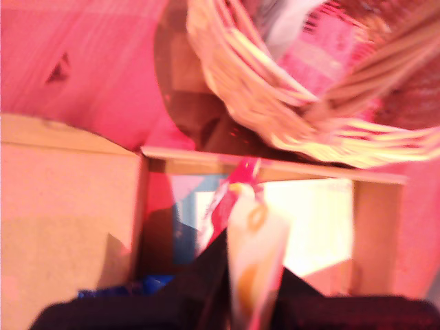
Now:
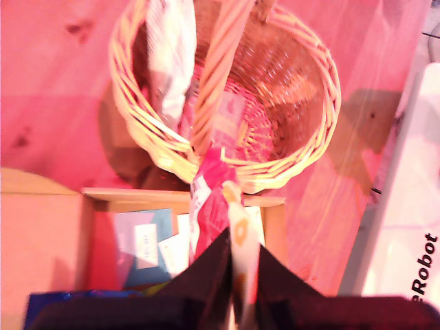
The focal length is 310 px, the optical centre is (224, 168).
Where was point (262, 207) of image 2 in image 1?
[355, 182]
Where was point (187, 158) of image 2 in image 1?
[303, 116]
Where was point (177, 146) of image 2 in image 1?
[291, 97]
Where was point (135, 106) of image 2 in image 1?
[234, 30]
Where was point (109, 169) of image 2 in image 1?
[167, 119]
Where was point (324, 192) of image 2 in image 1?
[431, 167]
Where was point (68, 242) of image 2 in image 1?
[124, 216]
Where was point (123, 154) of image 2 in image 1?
[185, 100]
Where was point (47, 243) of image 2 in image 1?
[98, 216]
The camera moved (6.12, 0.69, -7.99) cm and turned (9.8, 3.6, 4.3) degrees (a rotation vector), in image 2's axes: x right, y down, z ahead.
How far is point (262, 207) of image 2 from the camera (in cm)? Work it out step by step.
Same point in image 1: (355, 182)
Lens distortion: small
Corrected for the turn = (355, 182) rotated by (-9.8, -3.6, -4.3) degrees = (338, 226)
Disparity in x = 338 - 262 = 76 px
Pixels from centre = 338 - 224 = 114 px
Depth = (focal length * move right - pixels from centre * move ahead) / disparity = (310 * 6.12 - 114 * (-7.99)) / 76 = (1897.2 - (-910.86)) / 76 = 2808.06 / 76 = 36.9 cm
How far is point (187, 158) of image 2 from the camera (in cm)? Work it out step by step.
Same point in image 1: (303, 116)
Lens distortion: small
Corrected for the turn = (303, 116) rotated by (-9.8, -3.6, -4.3) degrees = (279, 165)
Disparity in x = 279 - 187 = 92 px
Pixels from centre = 279 - 224 = 55 px
Depth = (focal length * move right - pixels from centre * move ahead) / disparity = (310 * 6.12 - 55 * (-7.99)) / 92 = (1897.2 - (-439.45)) / 92 = 2336.65 / 92 = 25.4 cm
